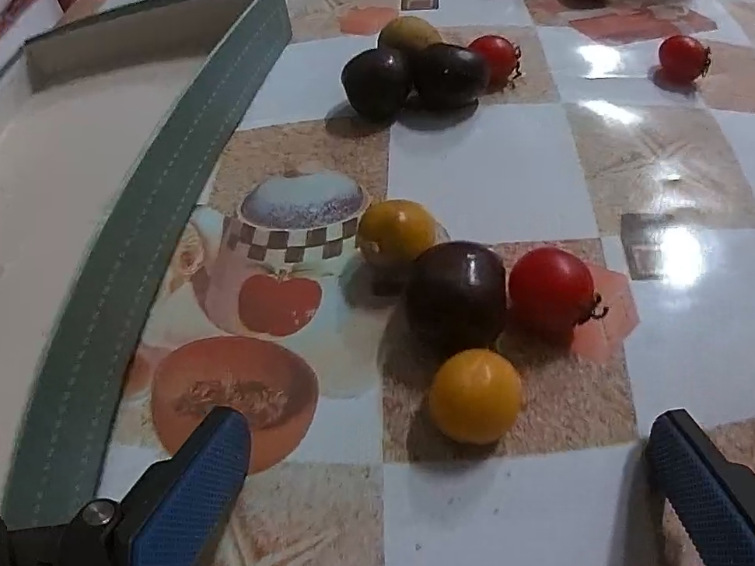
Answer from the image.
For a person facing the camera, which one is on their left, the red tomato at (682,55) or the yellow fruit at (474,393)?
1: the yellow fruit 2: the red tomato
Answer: 2
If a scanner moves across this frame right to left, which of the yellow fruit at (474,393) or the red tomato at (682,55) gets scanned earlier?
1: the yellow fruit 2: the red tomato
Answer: 2
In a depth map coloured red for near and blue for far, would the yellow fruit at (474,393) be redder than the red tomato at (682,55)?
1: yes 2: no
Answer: 1
